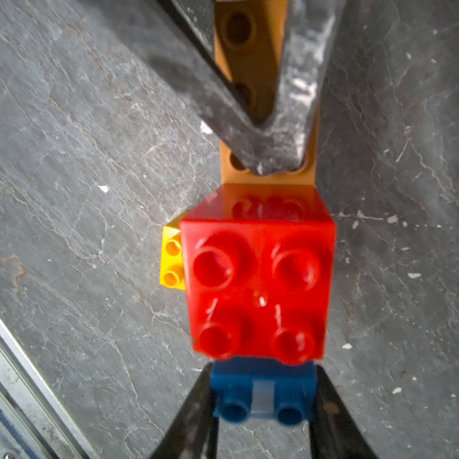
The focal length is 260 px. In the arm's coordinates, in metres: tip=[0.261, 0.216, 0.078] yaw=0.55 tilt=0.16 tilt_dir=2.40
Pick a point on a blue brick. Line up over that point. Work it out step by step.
Blue brick: pixel (259, 388)
Going straight down, the gripper lands at: (269, 377)
Offset right in the image ≈ -0.003 m
Offset up in the image ≈ 0.010 m (measured parallel to the ground, though from here the point appears below the landing spot)
Image right, in the arm's axes = (cos(yaw), sin(yaw)) = (cos(0.55), sin(0.55)) = (0.853, 0.523)
Image up, in the arm's axes = (-sin(yaw), cos(yaw)) = (-0.523, 0.853)
Move = offset right · image right + offset up · image up = -0.003 · (0.853, 0.523) + 0.010 · (-0.523, 0.853) = (-0.008, 0.007) m
Goal = tip + move = (0.261, 0.216) + (-0.008, 0.007) = (0.253, 0.223) m
Length of the move = √((-0.008)² + 0.007²) = 0.011 m
Lined up to begin with (within 0.02 m)? 0.011 < 0.02, so yes
